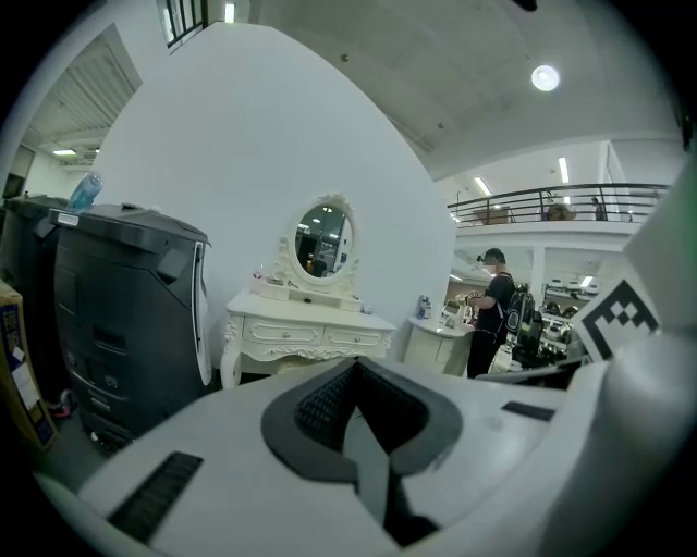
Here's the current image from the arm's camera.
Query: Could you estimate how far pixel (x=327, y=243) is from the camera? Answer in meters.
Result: 1.265
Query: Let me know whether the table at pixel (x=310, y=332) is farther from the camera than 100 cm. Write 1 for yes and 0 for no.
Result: 0
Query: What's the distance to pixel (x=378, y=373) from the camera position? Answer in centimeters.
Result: 8.5
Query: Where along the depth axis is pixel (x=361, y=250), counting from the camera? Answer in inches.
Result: 53.1
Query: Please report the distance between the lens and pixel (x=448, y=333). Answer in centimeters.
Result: 125.0
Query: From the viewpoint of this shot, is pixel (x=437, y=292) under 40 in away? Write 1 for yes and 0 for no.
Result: 0
